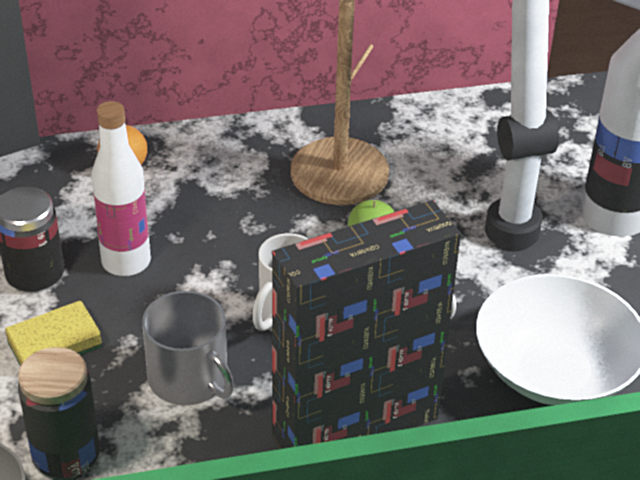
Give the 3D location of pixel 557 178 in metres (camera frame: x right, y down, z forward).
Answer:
(0.317, -0.082, 1.802)

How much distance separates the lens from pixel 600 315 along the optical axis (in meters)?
1.57

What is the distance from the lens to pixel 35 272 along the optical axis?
1.60 metres

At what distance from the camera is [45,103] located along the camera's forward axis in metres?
2.11

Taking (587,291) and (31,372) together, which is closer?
(31,372)

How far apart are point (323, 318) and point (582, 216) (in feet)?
1.88

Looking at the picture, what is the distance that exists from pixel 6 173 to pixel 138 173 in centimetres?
29.9

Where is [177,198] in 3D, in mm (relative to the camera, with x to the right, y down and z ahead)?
(-185, -54, 1755)

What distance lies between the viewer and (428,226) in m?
1.31

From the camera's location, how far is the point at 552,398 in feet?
4.75

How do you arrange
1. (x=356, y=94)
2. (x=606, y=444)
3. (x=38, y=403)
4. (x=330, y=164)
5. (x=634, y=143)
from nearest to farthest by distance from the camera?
(x=606, y=444)
(x=38, y=403)
(x=634, y=143)
(x=330, y=164)
(x=356, y=94)

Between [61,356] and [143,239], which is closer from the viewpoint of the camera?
[61,356]

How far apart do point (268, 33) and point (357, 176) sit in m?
0.43

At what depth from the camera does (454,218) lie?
68.46 inches

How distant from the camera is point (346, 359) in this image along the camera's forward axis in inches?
53.10

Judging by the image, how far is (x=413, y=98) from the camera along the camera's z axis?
192.5cm

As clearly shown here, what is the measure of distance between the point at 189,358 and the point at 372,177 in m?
0.44

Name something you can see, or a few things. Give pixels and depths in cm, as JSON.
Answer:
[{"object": "box", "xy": [362, 327], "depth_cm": 132.8}, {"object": "bowl", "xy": [560, 338], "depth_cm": 158.1}]
